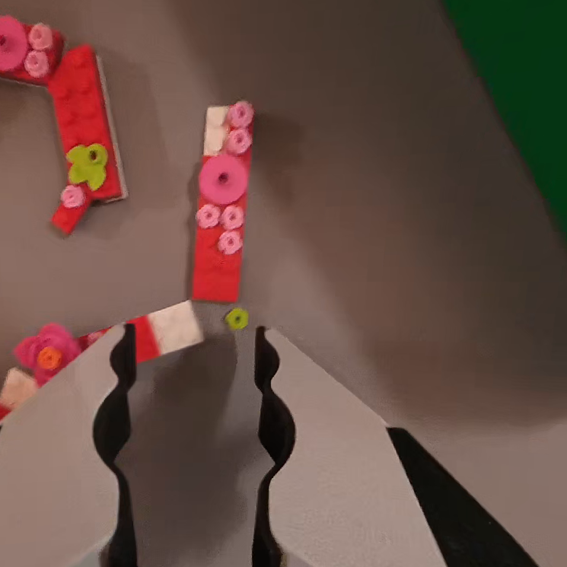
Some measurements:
Input: Give me the range from the camera to point [333, 385].
A: 26 in B: 4 in C: 8 in D: 14 in
Output: B
Input: Which is at a greater distance from the camera, the table @ [336, 111] or point [314, 564]?
A: point [314, 564] B: the table @ [336, 111]
Output: B
Input: Is point [209, 382] out past 20 in from the camera?
A: No B: Yes
Output: A
Input: How far away does point [361, 325] sit from the point where this was shot?
A: 3 in B: 5 in C: 7 in
Output: C
Input: For the log: distance between point [32, 221] and the table @ [336, 111]?
A: 13 in B: 6 in C: 9 in D: 5 in
Output: D
Input: Find the distance between point [32, 221] and the camera.
A: 3 in B: 2 in C: 7 in D: 5 in
Output: C
Input: How far does point [18, 394] lie from the point of view of this shot?
A: 7 in B: 4 in C: 13 in D: 24 in
Output: A
Input: Quick one: depth of point [463, 419] in inches? Roughly is fine.
Output: 7 in.
